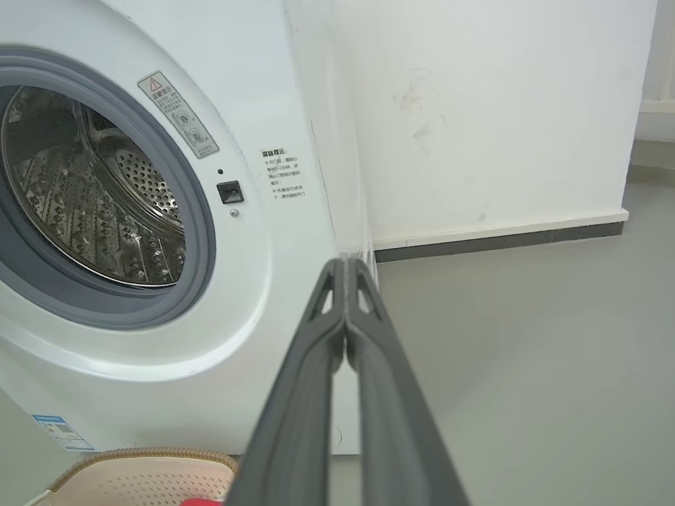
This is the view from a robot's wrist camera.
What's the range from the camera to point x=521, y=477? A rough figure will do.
20 inches.
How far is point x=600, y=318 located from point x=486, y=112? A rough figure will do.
21 inches.
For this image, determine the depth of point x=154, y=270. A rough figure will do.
29 inches.
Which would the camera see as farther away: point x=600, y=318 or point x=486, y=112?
Point x=486, y=112.
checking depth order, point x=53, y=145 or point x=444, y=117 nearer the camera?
Point x=53, y=145.
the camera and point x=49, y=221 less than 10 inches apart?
No.
